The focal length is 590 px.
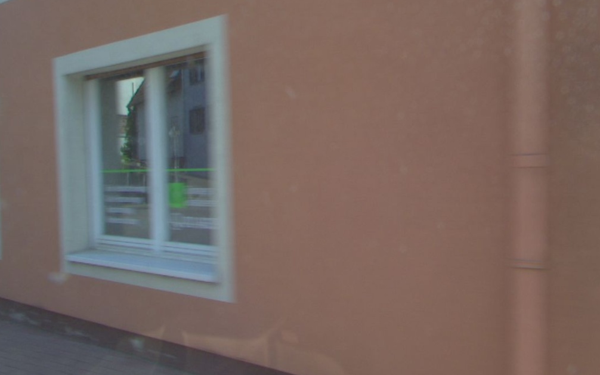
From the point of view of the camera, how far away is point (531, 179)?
251cm

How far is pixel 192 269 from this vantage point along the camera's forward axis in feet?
13.0

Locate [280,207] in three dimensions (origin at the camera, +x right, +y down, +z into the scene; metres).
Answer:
(-0.10, 0.11, 3.42)

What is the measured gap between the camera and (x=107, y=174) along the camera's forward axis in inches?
197

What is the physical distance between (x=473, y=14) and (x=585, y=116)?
0.96m

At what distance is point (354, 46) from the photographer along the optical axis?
9.86 feet

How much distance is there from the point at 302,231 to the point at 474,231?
1057mm

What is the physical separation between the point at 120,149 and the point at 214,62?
5.23 feet

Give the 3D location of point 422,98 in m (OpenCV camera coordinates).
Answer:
(0.59, -0.41, 2.76)

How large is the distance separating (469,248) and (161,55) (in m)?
2.54

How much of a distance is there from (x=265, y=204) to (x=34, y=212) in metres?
2.97

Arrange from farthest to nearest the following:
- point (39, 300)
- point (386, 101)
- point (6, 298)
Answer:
1. point (6, 298)
2. point (39, 300)
3. point (386, 101)

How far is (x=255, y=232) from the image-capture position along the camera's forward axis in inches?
139

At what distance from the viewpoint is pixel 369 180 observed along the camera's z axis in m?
3.00

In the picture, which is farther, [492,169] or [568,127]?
[568,127]

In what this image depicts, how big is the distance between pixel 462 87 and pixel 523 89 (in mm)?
280

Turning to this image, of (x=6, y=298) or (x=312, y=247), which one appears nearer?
(x=312, y=247)

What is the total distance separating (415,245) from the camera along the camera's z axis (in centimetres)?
278

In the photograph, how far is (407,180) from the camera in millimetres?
2752

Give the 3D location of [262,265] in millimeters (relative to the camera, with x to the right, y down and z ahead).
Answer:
(-213, 446, 3531)

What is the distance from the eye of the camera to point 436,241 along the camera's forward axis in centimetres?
272

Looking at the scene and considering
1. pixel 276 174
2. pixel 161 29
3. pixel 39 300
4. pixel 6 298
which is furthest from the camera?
pixel 6 298
